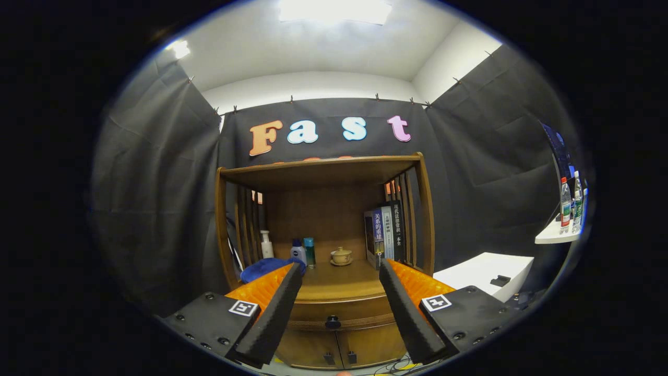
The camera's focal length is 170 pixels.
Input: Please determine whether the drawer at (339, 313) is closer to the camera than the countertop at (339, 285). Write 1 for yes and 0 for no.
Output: 1
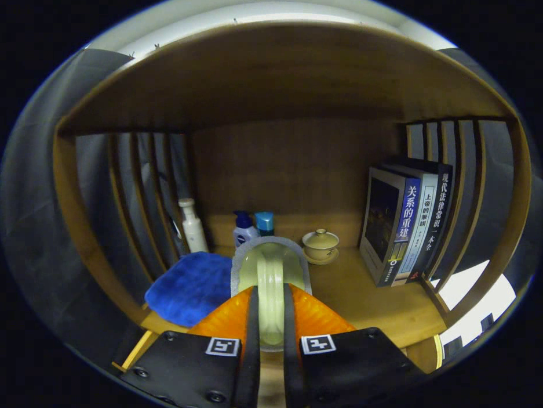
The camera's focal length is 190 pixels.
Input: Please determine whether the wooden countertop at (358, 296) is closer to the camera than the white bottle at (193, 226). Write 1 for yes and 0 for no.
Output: 1
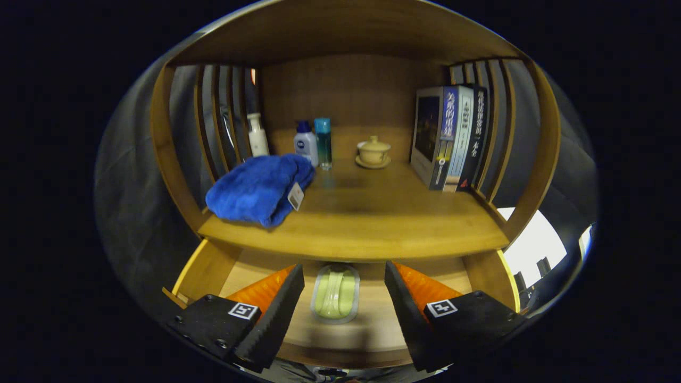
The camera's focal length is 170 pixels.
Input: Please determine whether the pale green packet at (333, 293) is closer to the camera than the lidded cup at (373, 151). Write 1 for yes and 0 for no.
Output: 1
